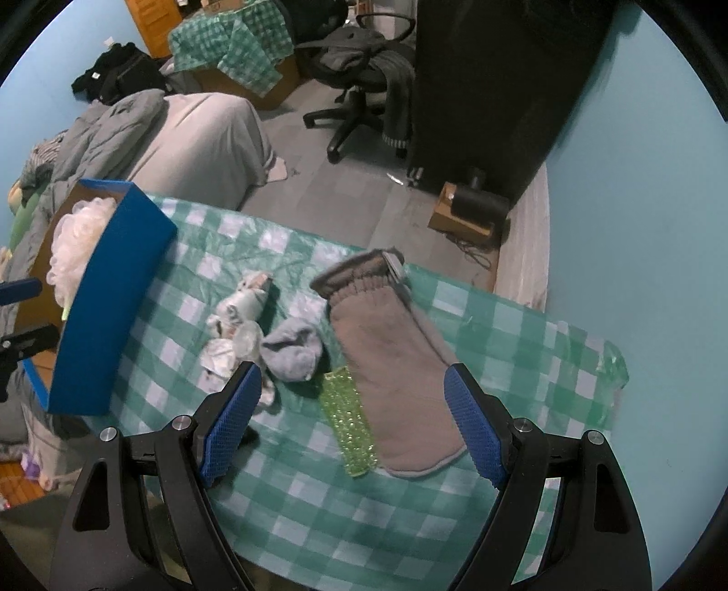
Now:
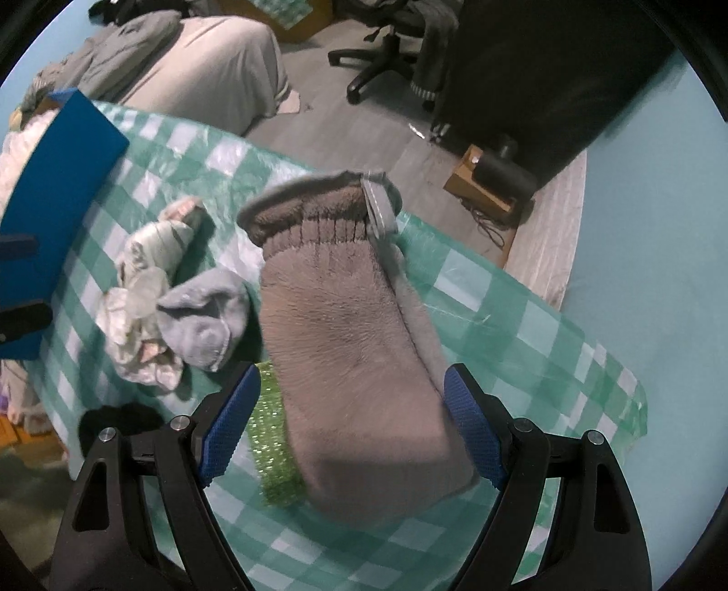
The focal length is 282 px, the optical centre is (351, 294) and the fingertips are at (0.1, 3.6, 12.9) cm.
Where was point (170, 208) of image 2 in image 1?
[247, 280]
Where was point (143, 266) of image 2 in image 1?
[238, 321]
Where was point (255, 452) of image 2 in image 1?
[338, 435]
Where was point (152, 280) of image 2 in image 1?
[249, 329]
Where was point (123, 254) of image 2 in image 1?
[216, 315]
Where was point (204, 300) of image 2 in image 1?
[295, 335]
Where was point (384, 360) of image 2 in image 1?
[413, 352]
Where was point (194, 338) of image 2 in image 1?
[294, 359]
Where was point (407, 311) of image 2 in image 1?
[419, 321]
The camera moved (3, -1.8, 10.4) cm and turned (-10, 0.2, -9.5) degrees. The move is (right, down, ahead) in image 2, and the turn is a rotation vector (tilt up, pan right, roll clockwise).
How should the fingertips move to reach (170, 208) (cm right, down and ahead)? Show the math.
In image 1: (247, 280)
Lens distortion: too large to triangulate
Depth ≈ 16.5 cm
Right of the camera ≈ -12.9 cm
Down from the camera ≈ -6.1 cm
Offset = (right, down, depth) - fingertips = (-12.9, -6.1, 16.5) - (0.1, 3.6, 12.9) = (-13.0, -9.7, 3.6) cm
Between the fingers? no
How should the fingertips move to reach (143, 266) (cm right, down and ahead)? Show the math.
In image 1: (238, 321)
Lens distortion: too large to triangulate
Depth ≈ 14.8 cm
Right of the camera ≈ -13.7 cm
Down from the camera ≈ -1.9 cm
Offset = (right, down, depth) - fingertips = (-13.7, -1.9, 14.8) - (0.1, 3.6, 12.9) = (-13.8, -5.5, 1.9) cm
Between the fingers? no
